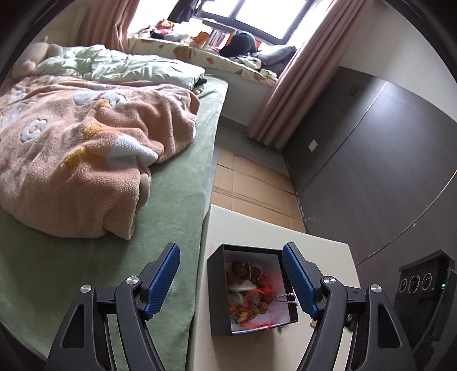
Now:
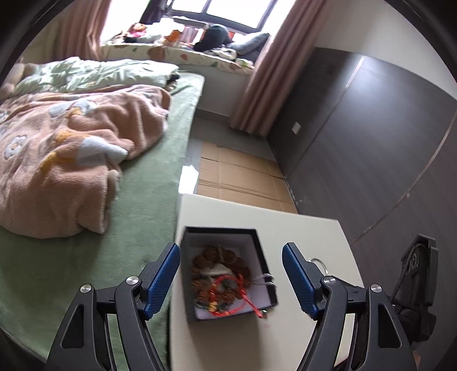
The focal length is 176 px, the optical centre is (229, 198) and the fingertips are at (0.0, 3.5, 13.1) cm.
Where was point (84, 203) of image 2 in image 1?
[114, 207]
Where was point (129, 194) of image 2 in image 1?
[157, 201]
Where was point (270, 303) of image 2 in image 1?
[290, 320]
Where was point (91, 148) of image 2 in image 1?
[124, 148]
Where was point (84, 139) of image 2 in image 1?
[116, 137]
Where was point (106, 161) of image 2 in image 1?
[137, 163]
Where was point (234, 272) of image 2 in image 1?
[258, 288]
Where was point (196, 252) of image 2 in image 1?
[226, 268]
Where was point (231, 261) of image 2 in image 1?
[257, 278]
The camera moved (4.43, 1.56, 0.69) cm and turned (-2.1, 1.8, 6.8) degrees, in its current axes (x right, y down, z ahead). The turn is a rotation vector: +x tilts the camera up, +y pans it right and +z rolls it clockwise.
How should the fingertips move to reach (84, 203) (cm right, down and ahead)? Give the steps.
In image 1: (114, 207)
Lens distortion: too large to triangulate
Estimated depth ≈ 17.1 cm
Right of the camera ≈ -19.0 cm
Down from the camera ≈ 0.7 cm
From the fingertips = (right, down, depth) − fingertips = (-19.0, 0.7, 17.1) − (0.0, 3.5, 13.1) = (-19.0, -2.8, 4.0) cm
Between the fingers? no
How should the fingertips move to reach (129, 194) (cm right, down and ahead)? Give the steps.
In image 1: (157, 201)
Lens distortion: too large to triangulate
Estimated depth ≈ 27.0 cm
Right of the camera ≈ -17.4 cm
Down from the camera ≈ -0.6 cm
From the fingertips = (right, down, depth) − fingertips = (-17.4, -0.6, 27.0) − (0.0, 3.5, 13.1) = (-17.4, -4.1, 13.9) cm
Between the fingers? no
